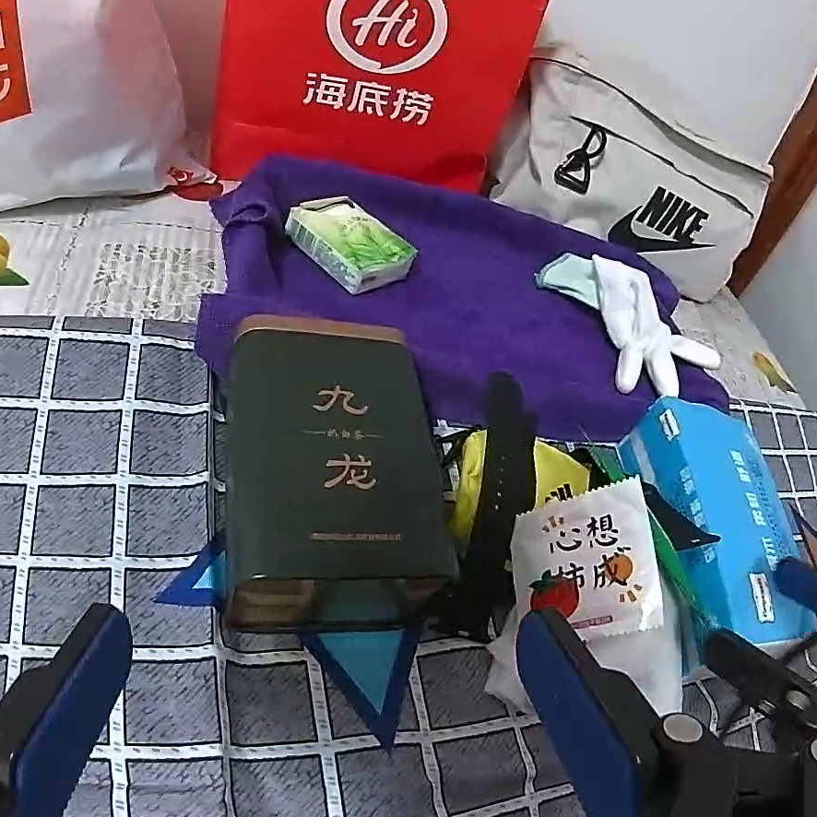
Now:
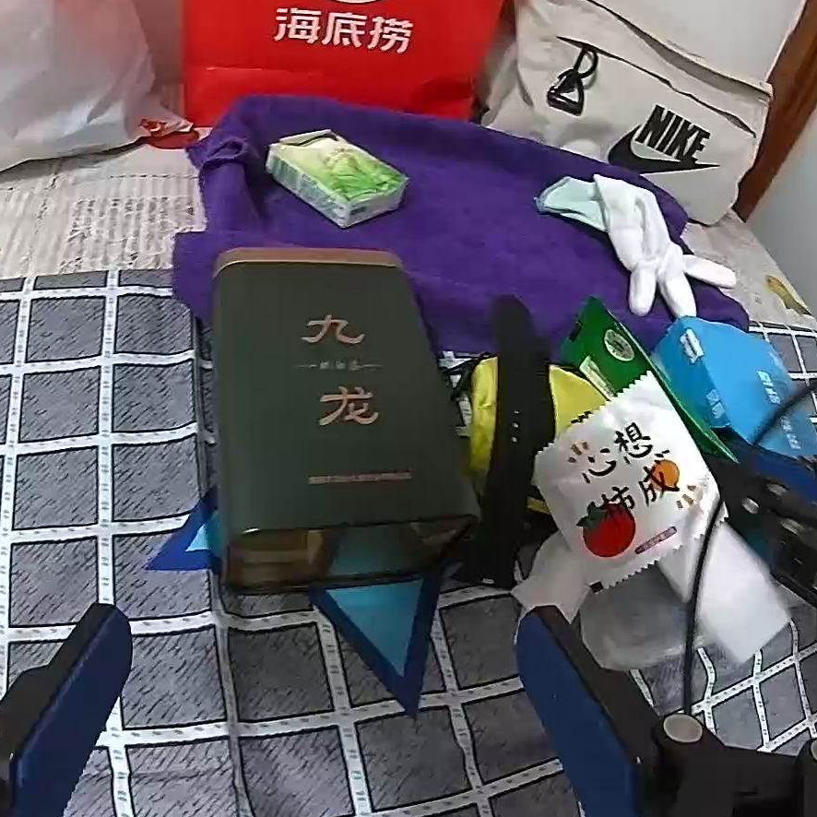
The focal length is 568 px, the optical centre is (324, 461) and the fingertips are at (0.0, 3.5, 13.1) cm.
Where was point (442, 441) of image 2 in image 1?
[430, 507]
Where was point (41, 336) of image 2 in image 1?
[66, 375]
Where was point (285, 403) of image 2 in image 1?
[293, 464]
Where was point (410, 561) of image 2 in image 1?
[394, 612]
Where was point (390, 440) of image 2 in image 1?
[385, 504]
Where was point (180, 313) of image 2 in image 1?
[198, 366]
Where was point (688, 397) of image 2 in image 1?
[662, 474]
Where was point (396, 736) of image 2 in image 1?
[371, 767]
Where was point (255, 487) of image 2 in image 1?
[262, 538]
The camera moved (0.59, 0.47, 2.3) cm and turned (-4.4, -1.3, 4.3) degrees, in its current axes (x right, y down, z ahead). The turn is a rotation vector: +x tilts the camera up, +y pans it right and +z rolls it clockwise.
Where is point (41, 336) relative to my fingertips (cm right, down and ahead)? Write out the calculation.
Match in image 1: (66, 375)
Lens distortion: too large to triangulate
Estimated depth ≈ 23.5 cm
Right of the camera ≈ -13.1 cm
Down from the camera ≈ -5.8 cm
From the fingertips = (right, down, depth) - fingertips = (-13.1, -5.8, 23.5) - (0.0, 3.5, 13.1) = (-13.1, -9.3, 10.4) cm
Between the fingers? no
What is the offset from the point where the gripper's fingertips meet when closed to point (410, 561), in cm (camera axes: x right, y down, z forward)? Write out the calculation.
Match in image 1: (394, 612)
Lens distortion: small
With the camera's turn undone = (394, 612) rotated by (4.4, 1.3, -4.3) degrees = (415, 561)
Disparity in x = 415 - 410 = 5 px, too small to triangulate
Estimated depth ≈ 20.1 cm
Right of the camera = (x - centre x) · depth / focal length = (410 - 324) · 20.1 / 568 = 3.0 cm
Down from the camera = (y - centre y) · depth / focal length = (561 - 461) · 20.1 / 568 = 3.5 cm
From the fingertips = (right, down, depth) - fingertips = (3.0, 3.5, 20.1) - (0.0, 3.5, 13.1) = (3.0, 0.0, 7.0) cm
Between the fingers? no
